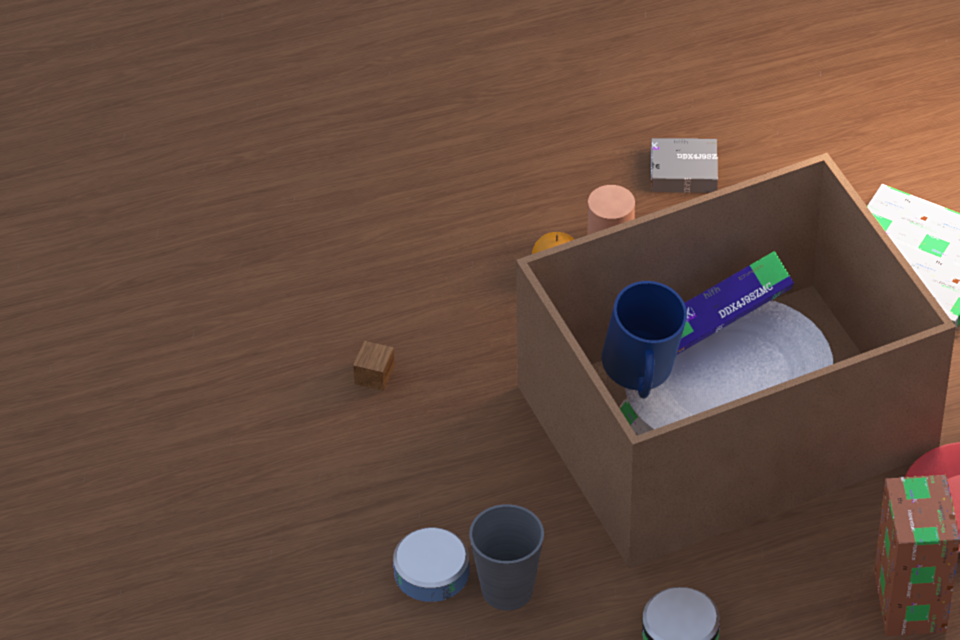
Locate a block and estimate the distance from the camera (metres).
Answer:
(374,365), 3.869 metres

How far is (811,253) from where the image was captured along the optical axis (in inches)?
155.07

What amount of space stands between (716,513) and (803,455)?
0.118m

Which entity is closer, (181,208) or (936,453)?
(936,453)

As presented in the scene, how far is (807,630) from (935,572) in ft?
0.568

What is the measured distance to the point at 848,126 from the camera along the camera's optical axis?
4.169 meters

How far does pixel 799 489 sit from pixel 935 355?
223 millimetres

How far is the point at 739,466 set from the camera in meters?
3.658

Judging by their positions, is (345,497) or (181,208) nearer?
(345,497)

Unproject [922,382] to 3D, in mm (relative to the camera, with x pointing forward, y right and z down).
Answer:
(3697, 498, 70)

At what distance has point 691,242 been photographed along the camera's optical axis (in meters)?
3.825

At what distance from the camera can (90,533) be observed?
3752 mm

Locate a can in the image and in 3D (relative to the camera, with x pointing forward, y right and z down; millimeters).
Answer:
(431, 564), at (3670, -54, 273)

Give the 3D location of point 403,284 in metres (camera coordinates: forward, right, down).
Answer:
(4.001, -0.093, -0.043)

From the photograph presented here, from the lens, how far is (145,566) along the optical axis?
12.202 ft

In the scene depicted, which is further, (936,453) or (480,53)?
(480,53)

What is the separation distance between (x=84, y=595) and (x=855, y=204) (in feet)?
3.237

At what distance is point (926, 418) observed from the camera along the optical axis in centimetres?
375.1

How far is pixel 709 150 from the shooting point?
410.9cm
